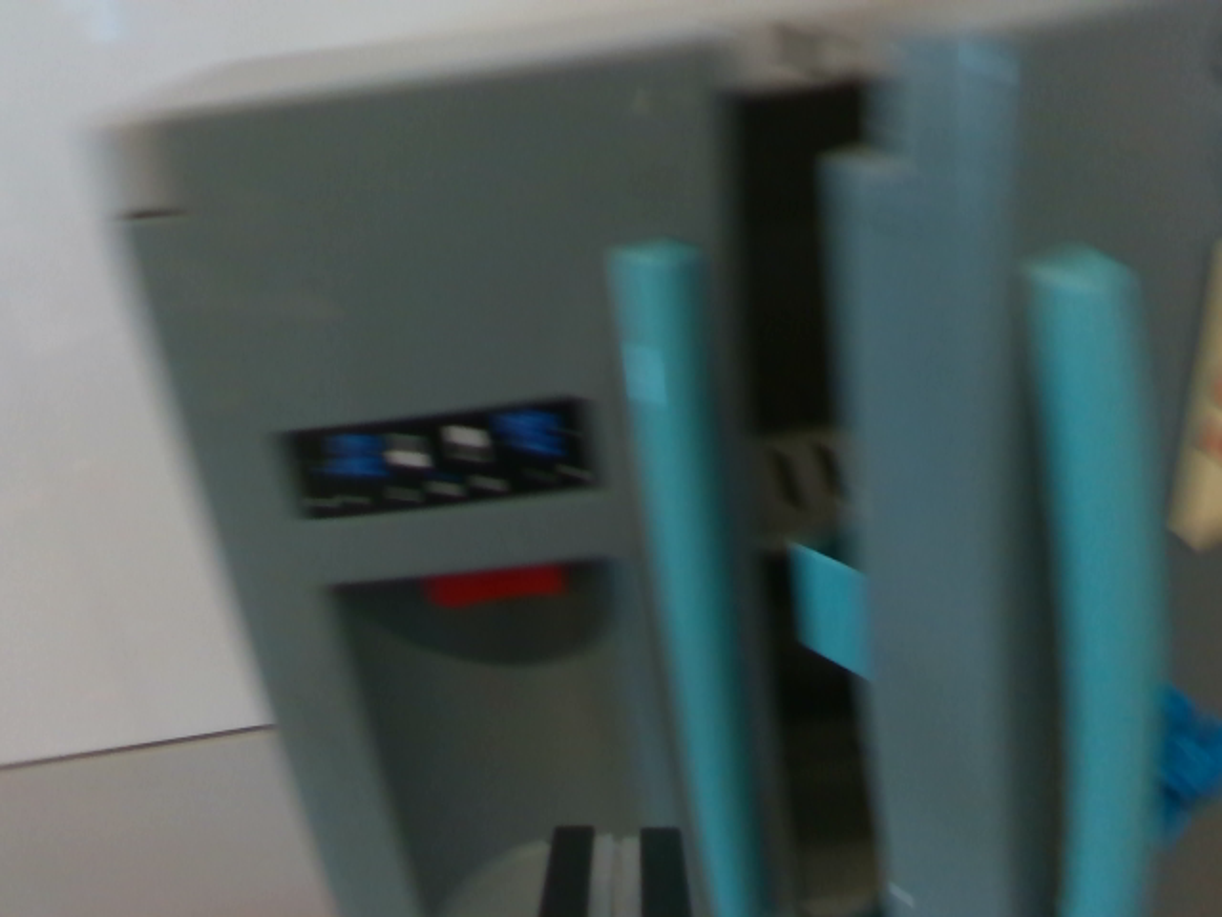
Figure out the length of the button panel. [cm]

8.5 cm

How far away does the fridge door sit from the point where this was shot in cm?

27.0 cm

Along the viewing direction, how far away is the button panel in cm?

33.6 cm

